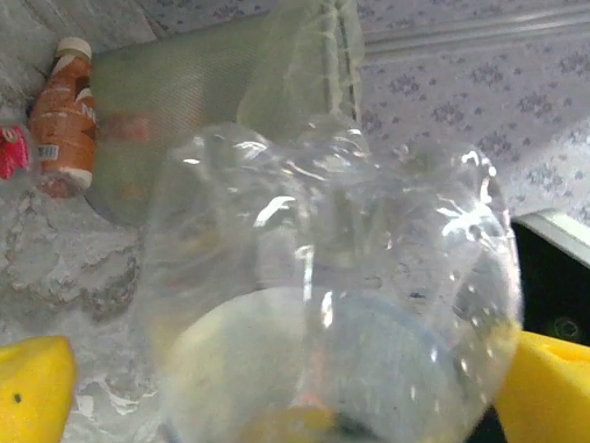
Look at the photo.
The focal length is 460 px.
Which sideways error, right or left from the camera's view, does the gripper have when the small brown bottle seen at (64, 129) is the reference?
right
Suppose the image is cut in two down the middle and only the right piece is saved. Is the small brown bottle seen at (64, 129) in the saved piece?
no
